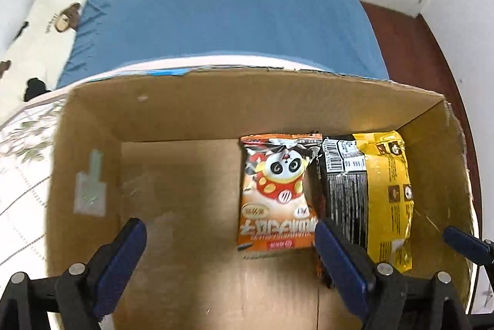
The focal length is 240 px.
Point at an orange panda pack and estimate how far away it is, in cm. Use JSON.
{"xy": [277, 218], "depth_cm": 19.2}
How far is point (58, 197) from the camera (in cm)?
11.6
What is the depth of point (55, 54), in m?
0.625
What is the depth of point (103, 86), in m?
0.129
